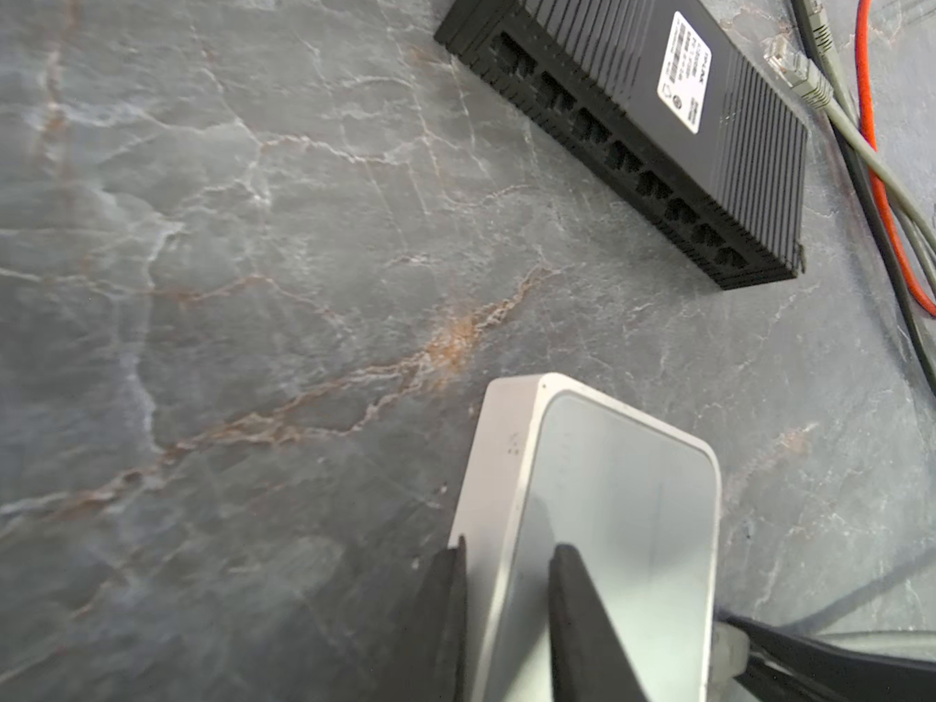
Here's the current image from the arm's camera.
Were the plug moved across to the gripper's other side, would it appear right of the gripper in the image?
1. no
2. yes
1
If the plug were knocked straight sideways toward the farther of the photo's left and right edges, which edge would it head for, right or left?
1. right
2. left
2
